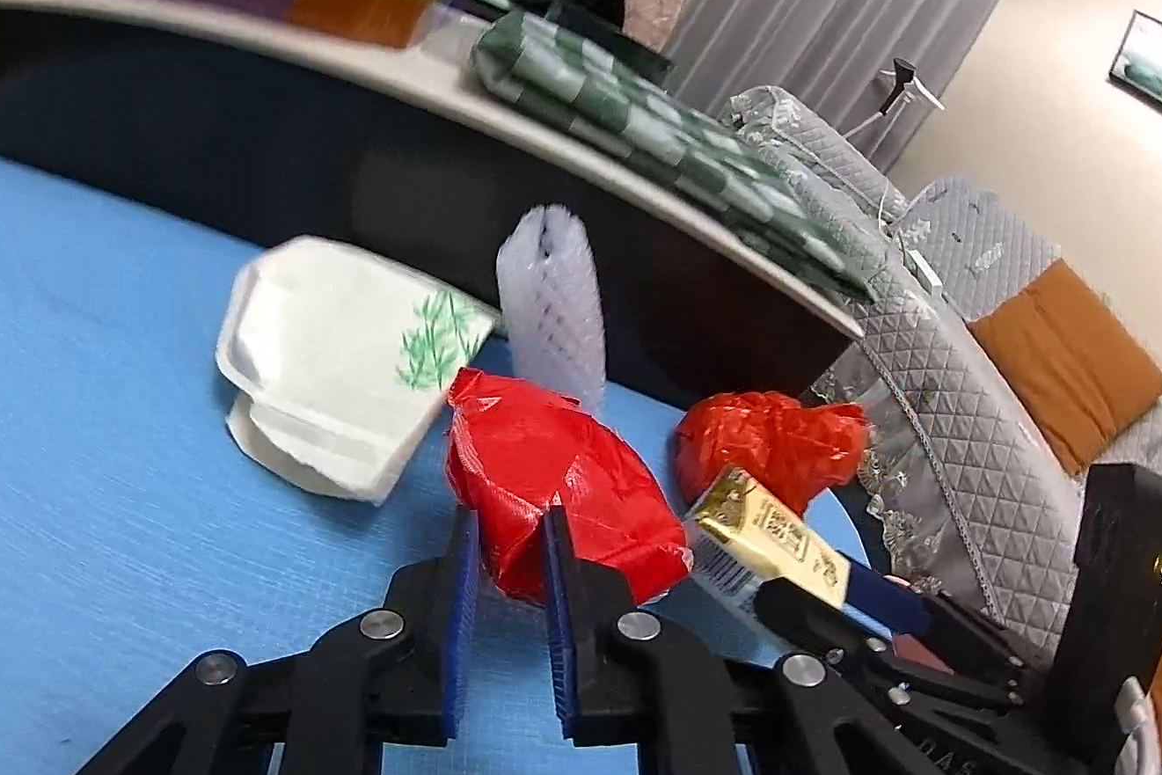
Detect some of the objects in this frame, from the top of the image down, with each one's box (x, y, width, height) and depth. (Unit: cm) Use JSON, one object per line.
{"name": "green checkered cloth", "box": [472, 10, 400, 291], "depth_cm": 21.0}
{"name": "red plastic bag", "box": [446, 368, 245, 235], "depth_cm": 13.9}
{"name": "red plastic bag", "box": [676, 392, 192, 123], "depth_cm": 20.5}

